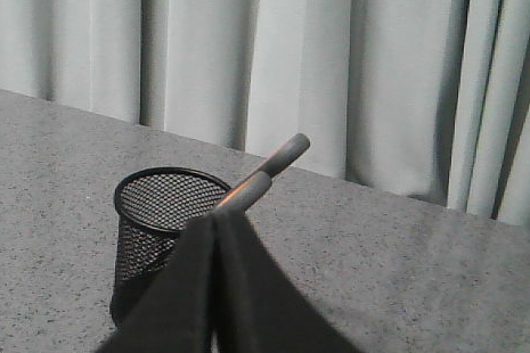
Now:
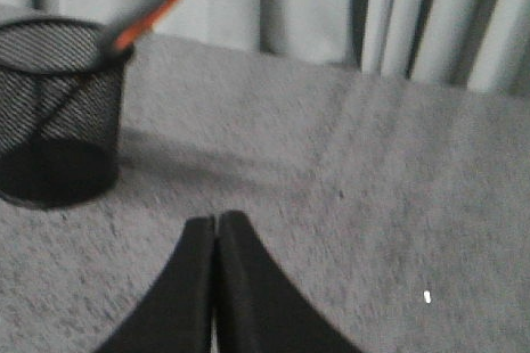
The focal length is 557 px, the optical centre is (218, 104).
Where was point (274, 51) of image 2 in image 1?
[359, 177]
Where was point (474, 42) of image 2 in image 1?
out of view
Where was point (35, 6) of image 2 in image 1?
[141, 118]
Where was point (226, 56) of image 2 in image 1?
[314, 184]
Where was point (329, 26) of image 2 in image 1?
[415, 159]
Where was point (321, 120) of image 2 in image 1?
[407, 265]
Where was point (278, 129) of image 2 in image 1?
[365, 272]
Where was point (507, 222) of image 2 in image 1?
out of view
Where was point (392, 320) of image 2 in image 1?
out of view
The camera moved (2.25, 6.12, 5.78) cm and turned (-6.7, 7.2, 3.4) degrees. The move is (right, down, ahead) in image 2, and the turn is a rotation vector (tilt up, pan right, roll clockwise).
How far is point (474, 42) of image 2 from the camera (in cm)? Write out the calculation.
Match in image 1: out of view, so can't triangulate
Depth by eye ≈ 60.9 cm
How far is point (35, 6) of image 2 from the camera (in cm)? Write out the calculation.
Match in image 1: (141, 118)
Lens distortion: small
Without the rotation = (141, 118) rotated by (6.7, -7.2, -3.4) degrees = (67, 59)
Shift in y = 59 - 6 = 53 px
Pixels from centre = 59 - 104 = -45 px
Depth = (focal length × move down - pixels from centre × move ahead) / shift = (557 × 6.12 - (-45) × 5.78) / 53 = (3408.84 - (-260.1)) / 53 = 3668.94 / 53 = 69.2 cm
